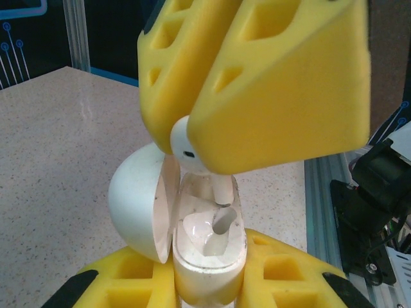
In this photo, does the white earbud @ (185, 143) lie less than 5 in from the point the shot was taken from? Yes
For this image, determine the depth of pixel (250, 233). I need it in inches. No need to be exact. About 3 in
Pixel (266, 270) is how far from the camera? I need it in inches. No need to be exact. About 3 in
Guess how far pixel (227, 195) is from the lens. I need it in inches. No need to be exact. About 3 in
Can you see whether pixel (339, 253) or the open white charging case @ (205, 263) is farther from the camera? Pixel (339, 253)
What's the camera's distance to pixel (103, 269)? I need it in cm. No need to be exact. About 6 cm
